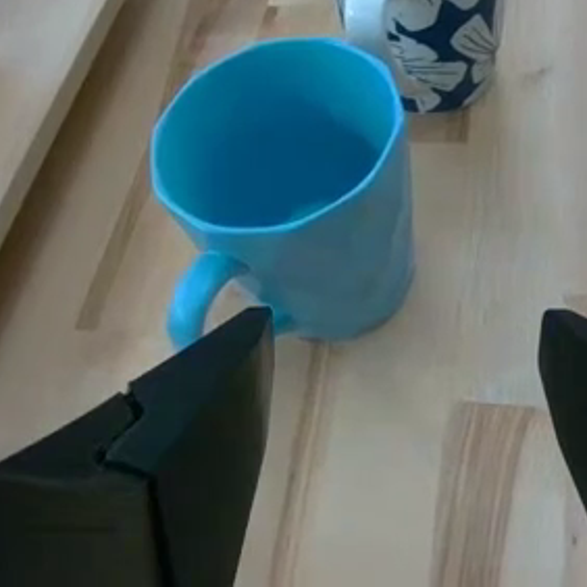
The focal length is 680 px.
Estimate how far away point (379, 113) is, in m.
0.243
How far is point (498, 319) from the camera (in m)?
0.275
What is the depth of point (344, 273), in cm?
23.4
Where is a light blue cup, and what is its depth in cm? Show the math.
Pixel: (279, 140)
Endpoints: (273, 42), (291, 326)
Size in the image = √((291 − 273)² + (326 − 42)²) = 285 px
Actual size ≈ 10.8 cm
Distance from the camera = focal length × actual size / size in the image = 680 × 10.8 / 285 = 25.8 cm
